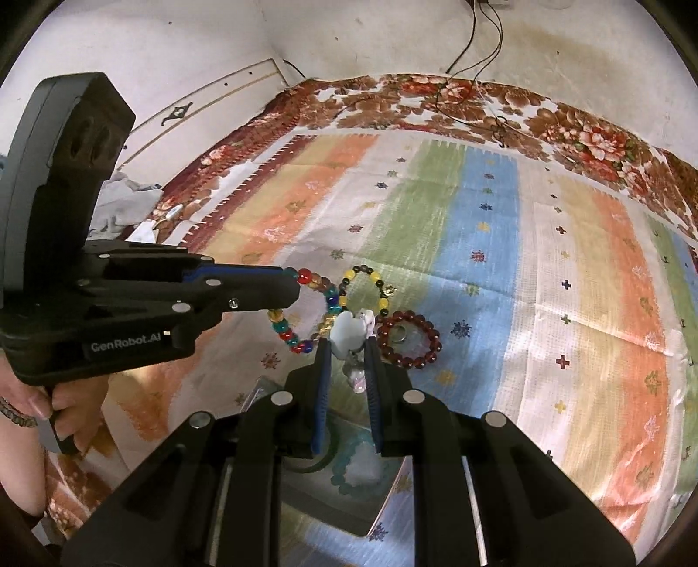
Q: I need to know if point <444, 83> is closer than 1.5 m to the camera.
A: Yes
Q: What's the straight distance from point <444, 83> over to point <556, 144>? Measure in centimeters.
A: About 47.1 cm.
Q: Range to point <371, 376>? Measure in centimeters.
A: 9.4 cm, roughly.
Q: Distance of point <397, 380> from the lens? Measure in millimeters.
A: About 92 mm.
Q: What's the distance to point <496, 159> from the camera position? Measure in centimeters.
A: 49.1 cm or so.
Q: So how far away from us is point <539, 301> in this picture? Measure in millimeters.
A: Roughly 282 mm.
